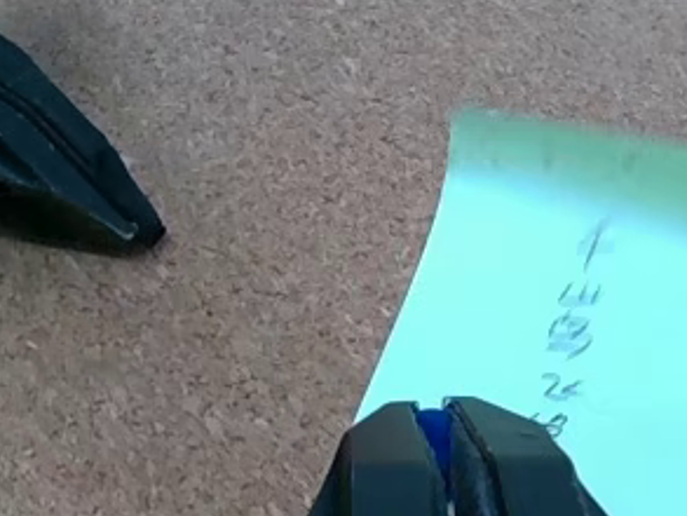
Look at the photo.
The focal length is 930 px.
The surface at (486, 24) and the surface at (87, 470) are 0.154 metres apart.
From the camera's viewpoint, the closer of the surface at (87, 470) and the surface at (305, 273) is the surface at (87, 470).
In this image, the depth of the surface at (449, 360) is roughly 0.175 metres.
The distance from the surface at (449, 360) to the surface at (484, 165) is 0.056 metres.
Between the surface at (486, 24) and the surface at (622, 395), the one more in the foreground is the surface at (622, 395).
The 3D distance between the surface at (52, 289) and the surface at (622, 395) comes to 0.112 metres.
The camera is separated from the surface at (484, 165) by 0.212 metres.
